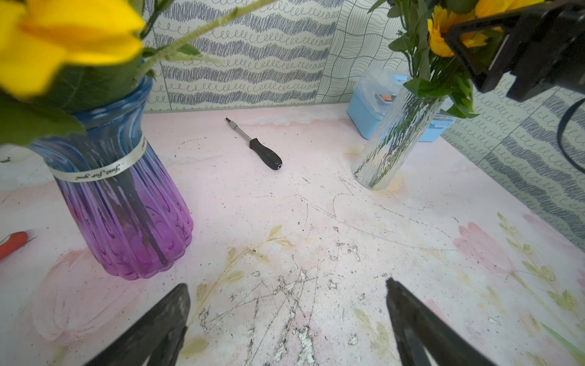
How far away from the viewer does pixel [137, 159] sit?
Its depth is about 16.9 centimeters.
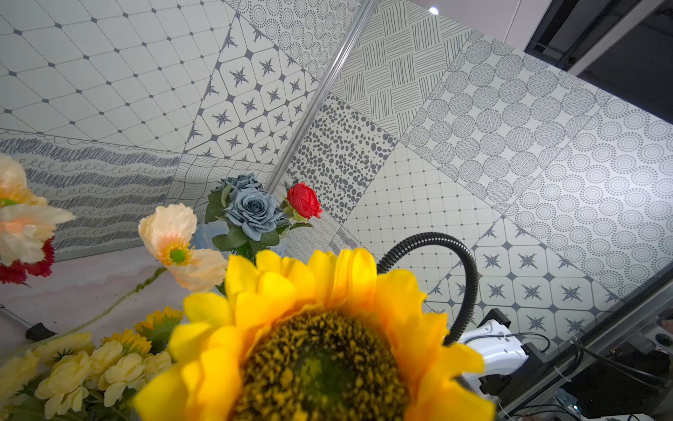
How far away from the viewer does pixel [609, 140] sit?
Its depth is about 54.9 centimeters.
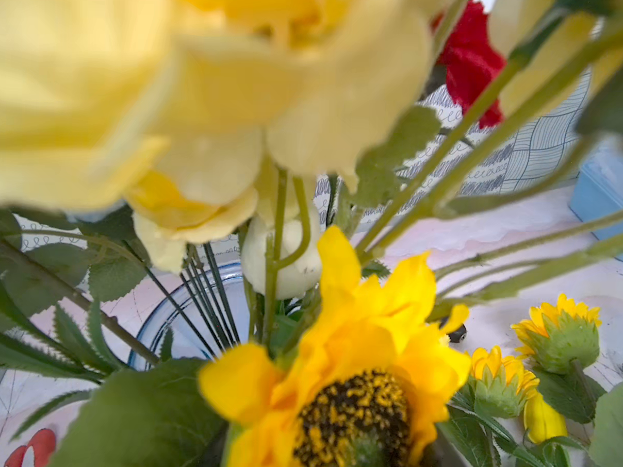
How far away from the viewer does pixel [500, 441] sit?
Its depth is about 29.8 centimeters.
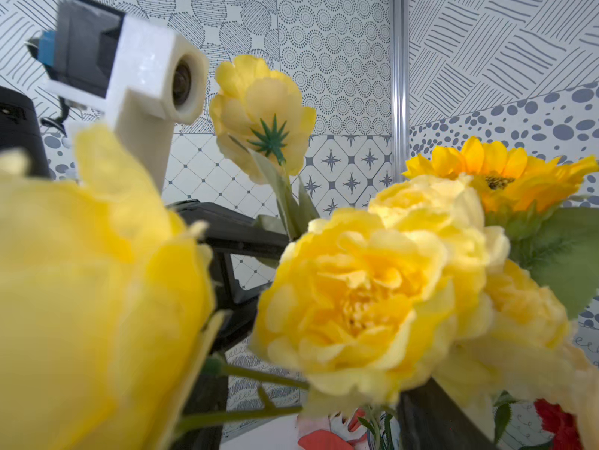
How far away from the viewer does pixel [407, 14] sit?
Its depth is about 60.3 centimeters.
